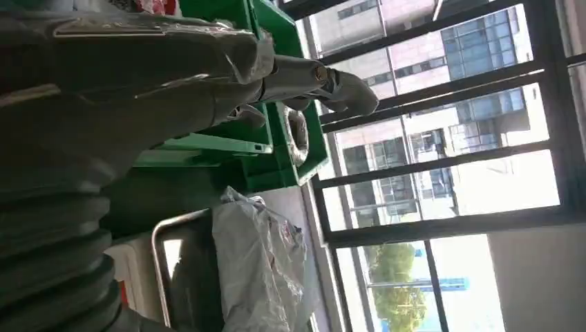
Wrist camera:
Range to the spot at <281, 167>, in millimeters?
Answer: About 560 millimeters from the camera.
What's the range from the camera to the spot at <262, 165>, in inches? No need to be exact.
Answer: 22 inches from the camera.
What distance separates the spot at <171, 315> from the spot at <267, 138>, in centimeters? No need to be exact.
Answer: roughly 28 centimeters
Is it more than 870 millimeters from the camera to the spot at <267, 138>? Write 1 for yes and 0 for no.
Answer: 0
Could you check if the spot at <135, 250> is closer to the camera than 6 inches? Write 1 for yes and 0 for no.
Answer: 0
